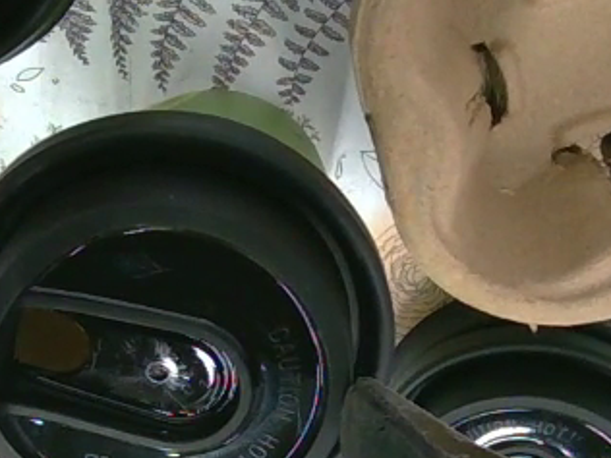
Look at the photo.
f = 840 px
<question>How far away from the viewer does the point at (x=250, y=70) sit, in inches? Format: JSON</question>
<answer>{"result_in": 9.9}</answer>
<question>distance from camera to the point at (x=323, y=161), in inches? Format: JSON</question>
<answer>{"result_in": 10.3}</answer>
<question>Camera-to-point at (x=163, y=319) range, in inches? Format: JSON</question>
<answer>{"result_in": 5.3}</answer>
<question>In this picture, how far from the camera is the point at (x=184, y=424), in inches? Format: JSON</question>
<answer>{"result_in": 5.7}</answer>
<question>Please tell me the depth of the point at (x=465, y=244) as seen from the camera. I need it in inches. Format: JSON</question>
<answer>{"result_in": 8.0}</answer>
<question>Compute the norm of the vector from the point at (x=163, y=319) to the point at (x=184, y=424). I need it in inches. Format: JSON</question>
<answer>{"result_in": 0.9}</answer>
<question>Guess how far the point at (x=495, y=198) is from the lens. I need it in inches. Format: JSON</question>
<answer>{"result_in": 9.1}</answer>
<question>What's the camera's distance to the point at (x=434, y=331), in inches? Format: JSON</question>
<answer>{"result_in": 10.3}</answer>
